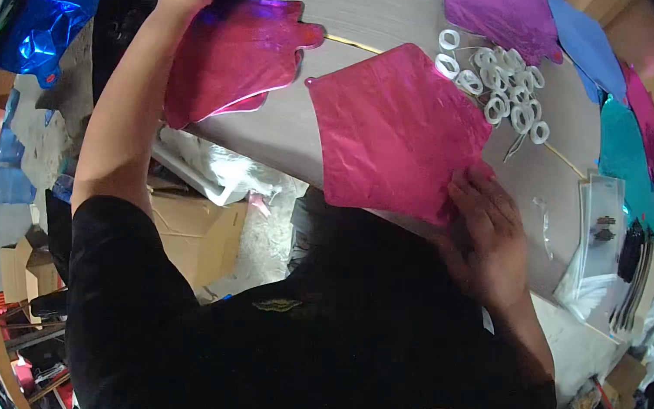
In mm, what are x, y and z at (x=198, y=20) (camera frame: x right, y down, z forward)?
(-213, -325, 342)

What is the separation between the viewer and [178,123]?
0.344 metres

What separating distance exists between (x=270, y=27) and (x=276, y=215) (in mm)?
862

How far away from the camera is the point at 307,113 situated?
0.329 meters

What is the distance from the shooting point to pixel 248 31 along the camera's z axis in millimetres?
332

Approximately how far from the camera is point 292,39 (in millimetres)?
322

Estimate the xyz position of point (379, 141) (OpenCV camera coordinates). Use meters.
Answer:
(0.065, -0.077, 0.319)

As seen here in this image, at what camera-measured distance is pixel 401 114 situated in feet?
1.039

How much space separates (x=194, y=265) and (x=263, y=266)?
0.462 meters

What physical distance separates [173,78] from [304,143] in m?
0.249

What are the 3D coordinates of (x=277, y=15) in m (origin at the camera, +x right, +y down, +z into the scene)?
(-0.067, -0.290, 0.330)

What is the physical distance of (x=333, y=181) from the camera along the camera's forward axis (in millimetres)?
327

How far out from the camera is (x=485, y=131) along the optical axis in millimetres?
303

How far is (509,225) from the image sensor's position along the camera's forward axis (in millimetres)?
249

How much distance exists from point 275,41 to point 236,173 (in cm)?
40.9

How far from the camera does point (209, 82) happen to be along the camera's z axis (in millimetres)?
333

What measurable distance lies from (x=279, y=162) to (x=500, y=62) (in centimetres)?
35.0
